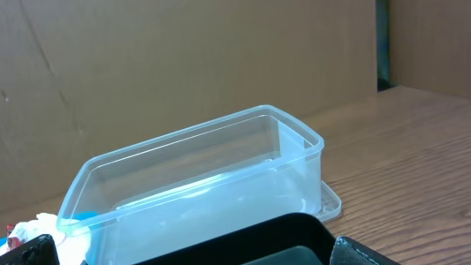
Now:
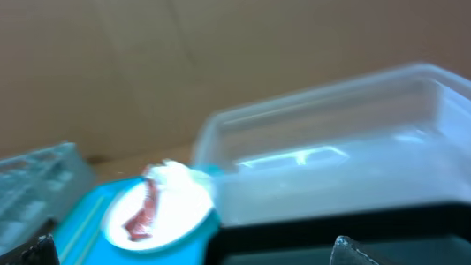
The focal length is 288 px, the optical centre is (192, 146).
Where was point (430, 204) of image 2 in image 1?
[275, 220]
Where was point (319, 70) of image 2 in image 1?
[190, 113]
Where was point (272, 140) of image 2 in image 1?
[149, 179]
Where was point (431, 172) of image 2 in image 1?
[271, 192]
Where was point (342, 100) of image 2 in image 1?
[207, 137]
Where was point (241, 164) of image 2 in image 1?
[121, 208]
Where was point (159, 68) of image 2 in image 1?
[28, 113]
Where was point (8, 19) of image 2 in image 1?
out of view
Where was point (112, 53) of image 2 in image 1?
out of view
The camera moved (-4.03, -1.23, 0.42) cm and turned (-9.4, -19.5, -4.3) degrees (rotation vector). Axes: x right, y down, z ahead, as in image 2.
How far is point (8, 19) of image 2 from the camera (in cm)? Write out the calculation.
Match in image 1: out of view, so can't triangulate
Estimated depth: about 62.2 cm
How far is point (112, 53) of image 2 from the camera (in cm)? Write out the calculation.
Match in image 1: out of view, so can't triangulate
Estimated depth: about 61.5 cm
